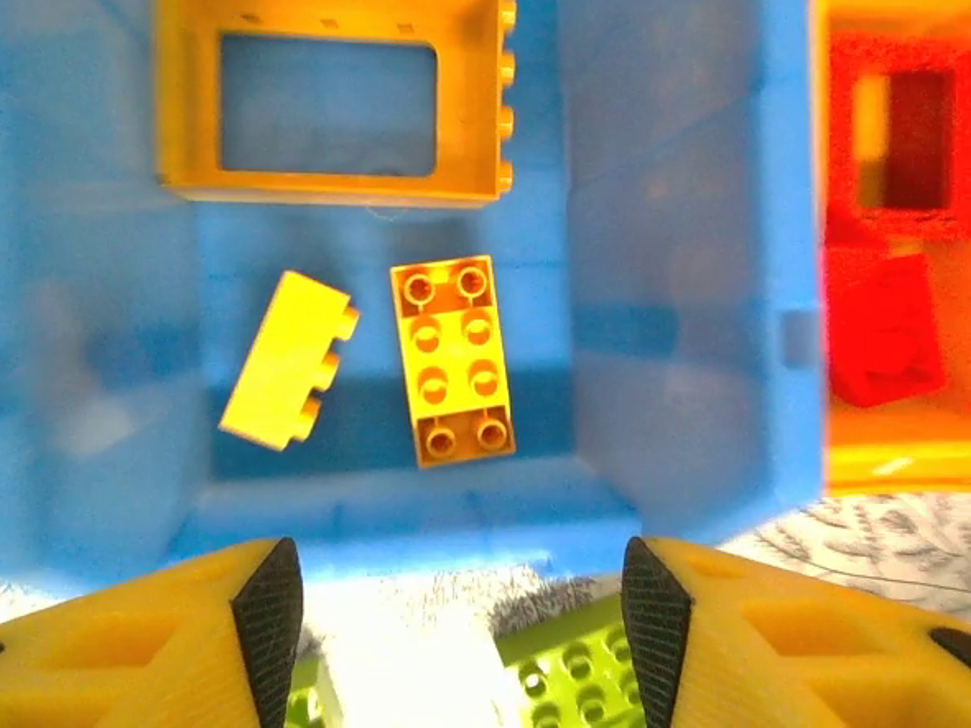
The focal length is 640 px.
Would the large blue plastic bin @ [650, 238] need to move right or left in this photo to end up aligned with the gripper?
Left
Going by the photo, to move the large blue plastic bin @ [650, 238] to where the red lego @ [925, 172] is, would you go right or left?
Right
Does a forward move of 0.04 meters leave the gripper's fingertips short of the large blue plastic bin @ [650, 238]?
Yes
